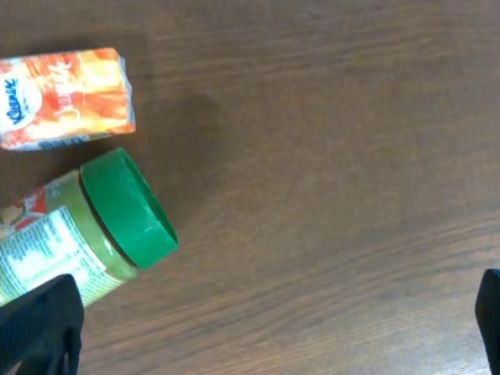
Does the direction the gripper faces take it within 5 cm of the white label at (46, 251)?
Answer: no
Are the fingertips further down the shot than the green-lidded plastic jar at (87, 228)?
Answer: yes
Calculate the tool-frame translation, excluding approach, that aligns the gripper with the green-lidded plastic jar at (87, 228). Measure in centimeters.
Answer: left by 9.2 cm, then down by 4.4 cm
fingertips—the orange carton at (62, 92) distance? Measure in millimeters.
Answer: 206 mm
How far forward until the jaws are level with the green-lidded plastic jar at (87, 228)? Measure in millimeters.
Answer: 84 mm
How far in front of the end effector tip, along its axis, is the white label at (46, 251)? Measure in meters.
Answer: 0.075 m
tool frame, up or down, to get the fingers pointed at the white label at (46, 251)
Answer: down
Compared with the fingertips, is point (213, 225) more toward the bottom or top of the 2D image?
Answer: top
